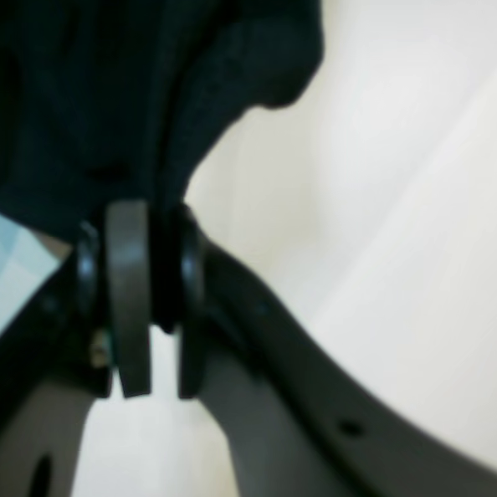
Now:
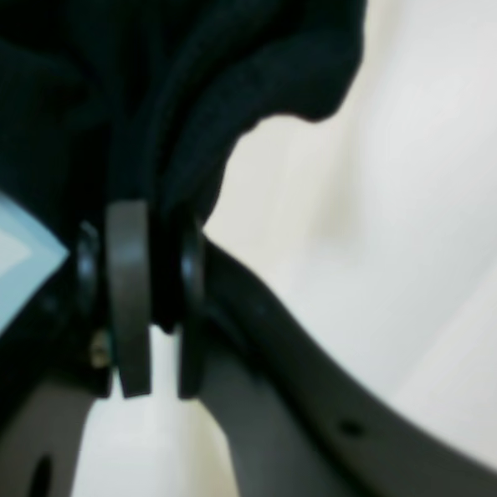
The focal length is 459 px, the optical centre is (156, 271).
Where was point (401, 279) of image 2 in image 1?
[279, 272]
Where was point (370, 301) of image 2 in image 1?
hidden
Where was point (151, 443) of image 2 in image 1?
hidden
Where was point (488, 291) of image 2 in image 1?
[361, 282]
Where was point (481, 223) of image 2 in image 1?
[351, 220]
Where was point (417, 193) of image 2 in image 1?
[291, 192]
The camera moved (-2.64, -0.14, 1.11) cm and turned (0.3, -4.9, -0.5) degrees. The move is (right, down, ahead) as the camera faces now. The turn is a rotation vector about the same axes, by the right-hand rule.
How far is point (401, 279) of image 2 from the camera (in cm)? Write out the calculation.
Same point in image 1: (279, 272)
Lens distortion: small
Corrected for the turn = (279, 272) rotated by (-0.3, 4.9, 0.5) degrees = (322, 276)
Disparity in x = 322 - 401 = -79 px
Pixels from centre = 322 - 156 = 166 px
Depth = (focal length * move right - pixels from centre * move ahead) / disparity = (459 * (-2.64) - 166 * 1.11) / (-79) = (-1211.76 - 184.26) / (-79) = -1396.02 / (-79) = 17.7 cm
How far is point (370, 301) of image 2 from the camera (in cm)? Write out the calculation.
Same point in image 1: hidden, so can't triangulate
Depth ~ 17.4 cm
